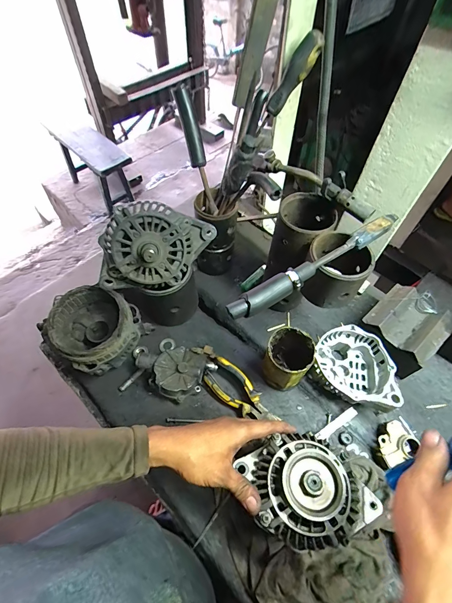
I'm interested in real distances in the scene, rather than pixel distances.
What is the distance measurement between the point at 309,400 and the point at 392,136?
518 millimetres

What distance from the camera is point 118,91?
6.767ft

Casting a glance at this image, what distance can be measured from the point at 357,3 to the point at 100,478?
90.59 inches

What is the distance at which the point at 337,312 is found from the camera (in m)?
0.639

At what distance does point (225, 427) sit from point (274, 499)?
96 millimetres

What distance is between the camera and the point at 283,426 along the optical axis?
1.347ft

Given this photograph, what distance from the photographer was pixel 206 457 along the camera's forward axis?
0.356m

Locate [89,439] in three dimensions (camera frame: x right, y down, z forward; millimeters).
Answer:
(-153, 154, 343)

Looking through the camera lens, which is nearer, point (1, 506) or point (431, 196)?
point (1, 506)

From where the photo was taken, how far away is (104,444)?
34.0 centimetres

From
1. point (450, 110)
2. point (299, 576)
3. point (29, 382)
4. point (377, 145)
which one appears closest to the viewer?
point (299, 576)

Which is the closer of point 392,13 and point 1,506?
point 1,506

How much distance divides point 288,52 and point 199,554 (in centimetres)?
73.3

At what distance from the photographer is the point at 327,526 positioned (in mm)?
341

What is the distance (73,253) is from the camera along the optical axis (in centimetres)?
219.7

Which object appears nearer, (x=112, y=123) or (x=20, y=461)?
(x=20, y=461)

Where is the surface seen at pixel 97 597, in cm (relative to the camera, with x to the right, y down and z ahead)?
(-10.0, 23.0, 23.9)

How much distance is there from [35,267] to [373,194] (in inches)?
85.56

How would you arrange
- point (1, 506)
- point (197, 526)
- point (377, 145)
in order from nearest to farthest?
point (1, 506)
point (197, 526)
point (377, 145)

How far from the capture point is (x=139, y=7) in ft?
6.235

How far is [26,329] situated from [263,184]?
62.40 inches

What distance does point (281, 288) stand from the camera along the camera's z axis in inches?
14.89

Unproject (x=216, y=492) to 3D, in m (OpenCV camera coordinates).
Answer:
(-0.015, 0.293, 0.470)
